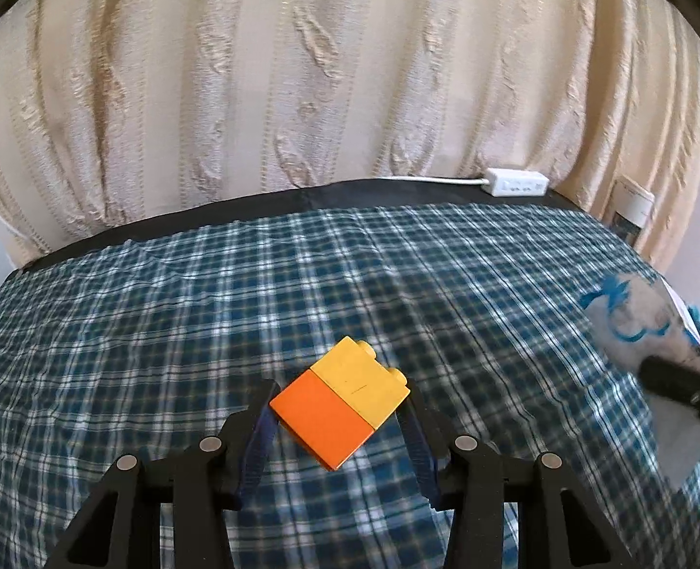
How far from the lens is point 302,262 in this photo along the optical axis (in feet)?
0.944

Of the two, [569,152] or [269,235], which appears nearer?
[269,235]

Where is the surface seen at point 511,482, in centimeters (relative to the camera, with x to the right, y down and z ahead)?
(4.5, 5.2, 5.9)

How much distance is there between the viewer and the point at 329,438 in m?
0.086

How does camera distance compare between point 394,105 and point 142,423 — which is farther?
point 394,105

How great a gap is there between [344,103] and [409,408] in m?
0.391

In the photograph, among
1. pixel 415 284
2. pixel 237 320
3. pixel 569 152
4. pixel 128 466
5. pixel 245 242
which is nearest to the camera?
pixel 128 466

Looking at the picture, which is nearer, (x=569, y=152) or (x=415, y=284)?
(x=415, y=284)

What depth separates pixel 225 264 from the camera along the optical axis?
28.3 cm

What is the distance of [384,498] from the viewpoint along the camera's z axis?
126mm

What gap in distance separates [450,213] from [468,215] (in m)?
0.028

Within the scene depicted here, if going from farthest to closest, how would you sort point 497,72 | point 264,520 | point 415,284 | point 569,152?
point 569,152, point 497,72, point 415,284, point 264,520

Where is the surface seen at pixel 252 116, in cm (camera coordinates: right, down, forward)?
(-12.5, -22.2, 33.4)

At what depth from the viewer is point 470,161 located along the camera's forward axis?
0.473 metres

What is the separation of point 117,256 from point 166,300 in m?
0.147

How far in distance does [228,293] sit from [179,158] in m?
0.225

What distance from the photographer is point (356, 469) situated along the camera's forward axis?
0.140 m

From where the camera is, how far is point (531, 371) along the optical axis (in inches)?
7.58

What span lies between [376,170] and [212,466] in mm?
451

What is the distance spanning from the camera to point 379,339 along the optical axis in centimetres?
21.5

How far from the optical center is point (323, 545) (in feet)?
0.345

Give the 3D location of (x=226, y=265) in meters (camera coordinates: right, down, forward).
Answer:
(-0.123, -0.020, 0.283)

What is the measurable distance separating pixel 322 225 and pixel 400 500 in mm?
288
